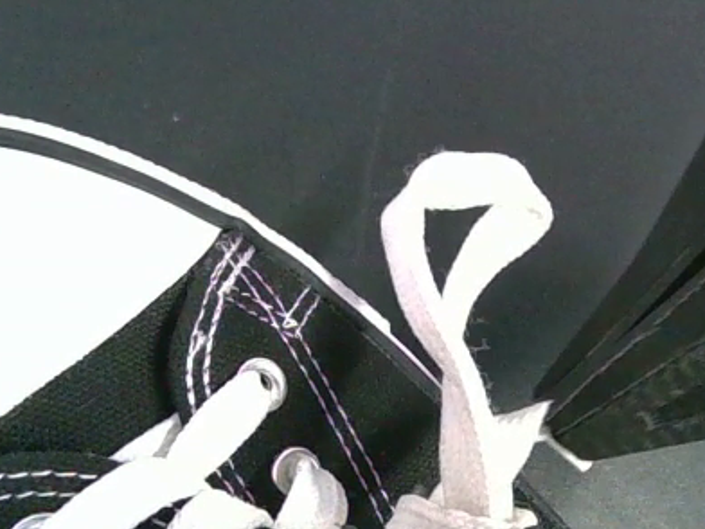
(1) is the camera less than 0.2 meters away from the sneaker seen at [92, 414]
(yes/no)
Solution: yes
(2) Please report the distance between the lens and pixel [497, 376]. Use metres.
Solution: 0.169
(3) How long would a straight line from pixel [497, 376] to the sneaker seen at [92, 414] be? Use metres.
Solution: 0.095
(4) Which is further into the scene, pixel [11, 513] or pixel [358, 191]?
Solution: pixel [358, 191]
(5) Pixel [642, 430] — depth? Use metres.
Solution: 0.116
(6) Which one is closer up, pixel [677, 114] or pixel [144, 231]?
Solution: pixel [144, 231]
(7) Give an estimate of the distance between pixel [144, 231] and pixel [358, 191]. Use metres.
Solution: 0.065
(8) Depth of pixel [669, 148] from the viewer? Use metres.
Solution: 0.211
